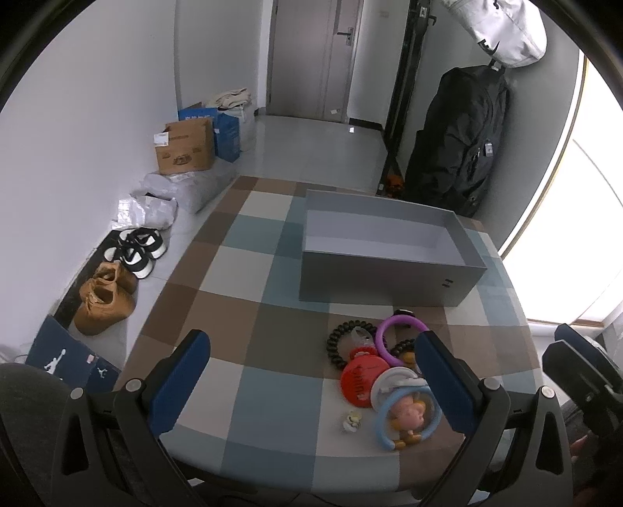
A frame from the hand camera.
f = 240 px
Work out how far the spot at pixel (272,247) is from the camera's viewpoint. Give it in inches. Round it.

It's roughly 10 in from the lens.

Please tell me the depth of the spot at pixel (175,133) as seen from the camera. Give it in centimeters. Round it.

About 81 cm.

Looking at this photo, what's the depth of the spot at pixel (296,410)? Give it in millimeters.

Close to 153 mm.

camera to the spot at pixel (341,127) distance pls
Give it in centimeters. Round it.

Estimated at 206 cm.

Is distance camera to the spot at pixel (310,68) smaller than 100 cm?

no

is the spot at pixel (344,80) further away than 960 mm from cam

yes

